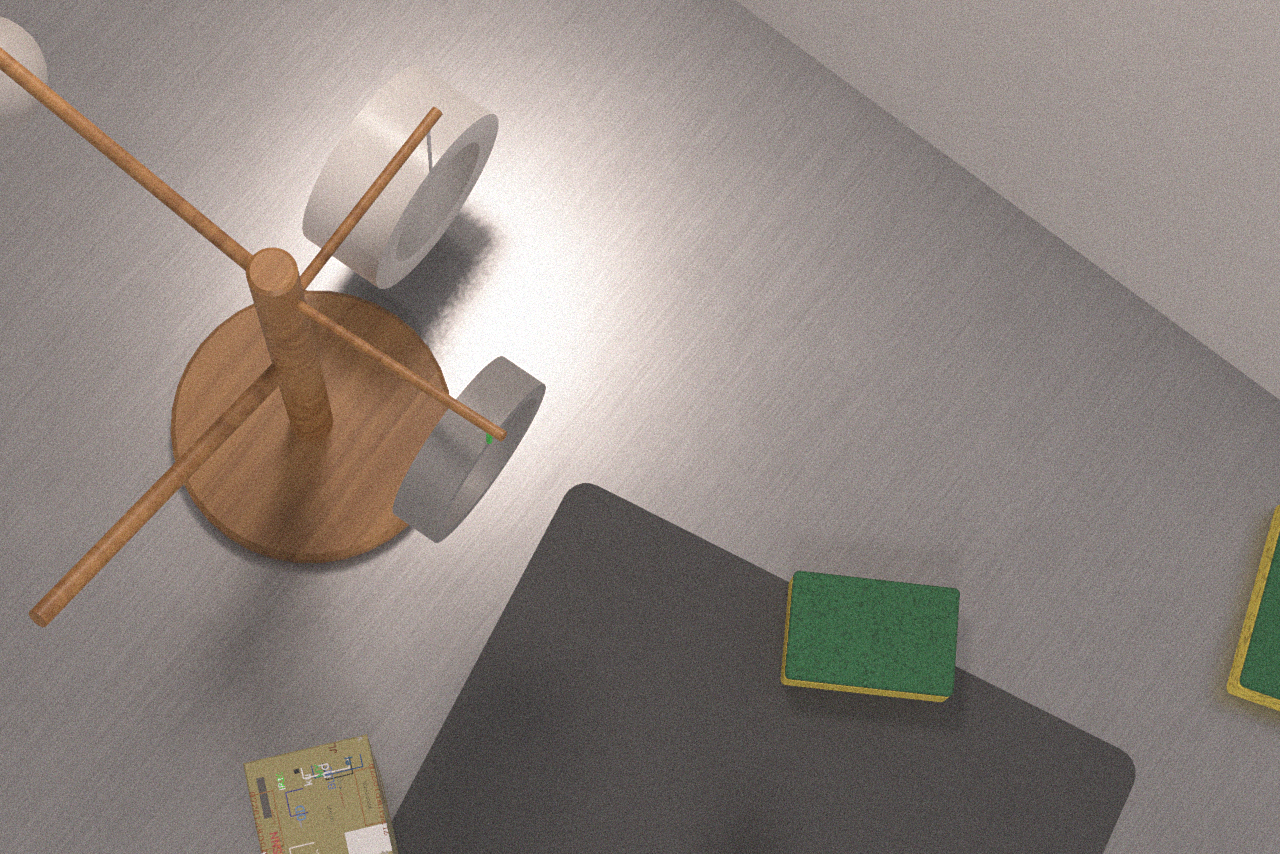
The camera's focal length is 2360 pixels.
The z-distance from the camera to point (836,219) is 1.38 m.
In this image, the depth of point (602,655) is roughly 1.30 m.
The distance from the camera to point (590,509) comes out to 1.32 m.
From where the picture was taken, the sponge seen at (870,636) is about 1.29 m away.
The real-world distance between the sponge seen at (870,636) and point (590,509) is approximately 0.17 m.
Point (209,578) appears at a camera distance of 1.30 m.
The scene depth at point (635,748) is 1.29 m.
